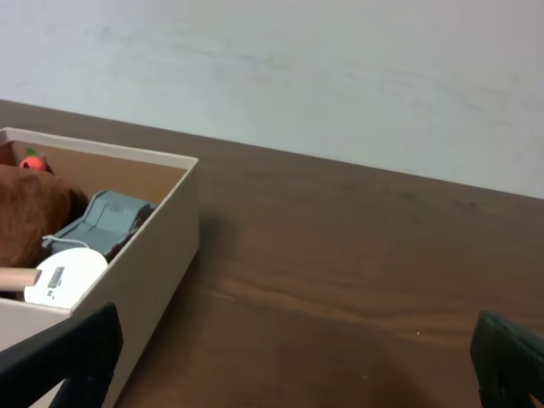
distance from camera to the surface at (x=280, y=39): 0.533 metres.
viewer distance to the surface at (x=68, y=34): 0.603 metres.
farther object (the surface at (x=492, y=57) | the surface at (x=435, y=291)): The surface at (x=492, y=57).
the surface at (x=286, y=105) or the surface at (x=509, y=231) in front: The surface at (x=509, y=231).
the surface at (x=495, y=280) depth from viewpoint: 0.383 metres.
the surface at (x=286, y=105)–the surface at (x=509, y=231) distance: 0.368 metres.
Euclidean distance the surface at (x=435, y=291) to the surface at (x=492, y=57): 0.345 metres.
